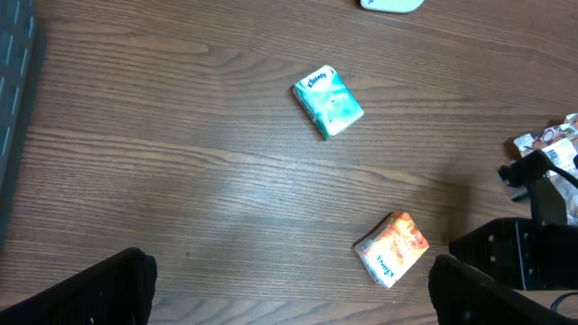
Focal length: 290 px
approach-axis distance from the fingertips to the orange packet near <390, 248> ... 18.3 centimeters.
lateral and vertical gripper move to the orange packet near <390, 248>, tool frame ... Right 11.3 centimeters, down 15.9 centimeters.
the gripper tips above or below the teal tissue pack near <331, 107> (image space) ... Below.
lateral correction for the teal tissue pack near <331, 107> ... Right.
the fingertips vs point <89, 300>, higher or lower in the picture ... Higher.
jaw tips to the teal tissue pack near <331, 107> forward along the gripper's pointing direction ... 26.0 centimeters.
